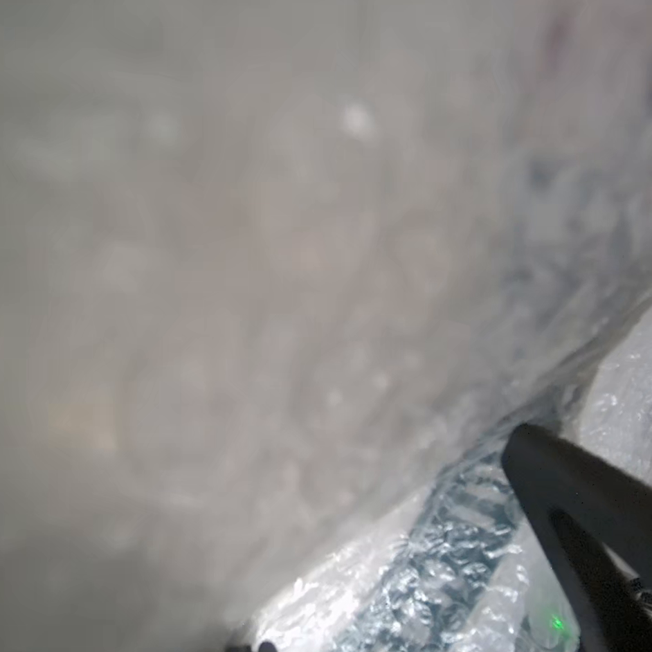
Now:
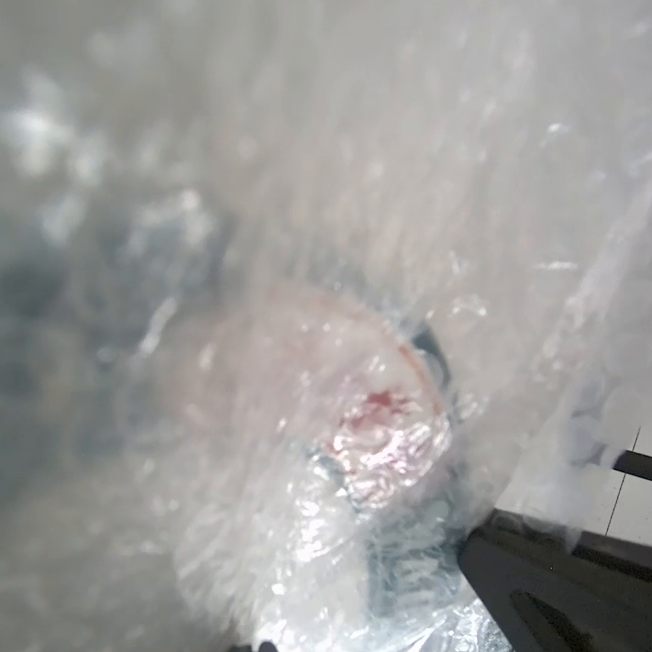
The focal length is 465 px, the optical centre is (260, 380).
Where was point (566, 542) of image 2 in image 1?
moved
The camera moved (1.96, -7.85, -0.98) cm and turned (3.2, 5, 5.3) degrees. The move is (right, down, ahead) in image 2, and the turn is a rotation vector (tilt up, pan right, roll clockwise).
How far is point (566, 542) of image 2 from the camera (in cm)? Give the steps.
Match in image 1: it moved, so can't triangulate
Depth ≈ 13.0 cm
